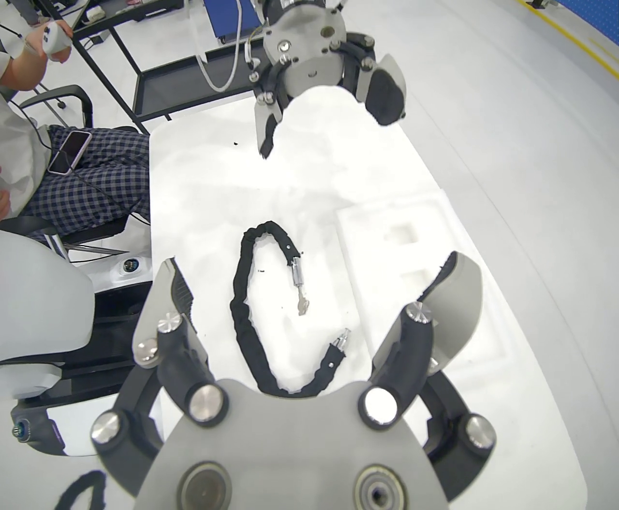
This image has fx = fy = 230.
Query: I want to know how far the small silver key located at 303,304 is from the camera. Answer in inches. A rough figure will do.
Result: about 16 inches
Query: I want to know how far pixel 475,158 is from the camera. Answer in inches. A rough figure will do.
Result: about 46 inches
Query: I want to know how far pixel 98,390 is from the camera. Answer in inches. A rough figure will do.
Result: about 24 inches
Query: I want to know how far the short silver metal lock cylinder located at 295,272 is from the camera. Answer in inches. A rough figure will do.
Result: about 16 inches
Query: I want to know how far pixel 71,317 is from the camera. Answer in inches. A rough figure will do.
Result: about 14 inches
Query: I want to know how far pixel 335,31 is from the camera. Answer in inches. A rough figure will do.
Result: about 8 inches
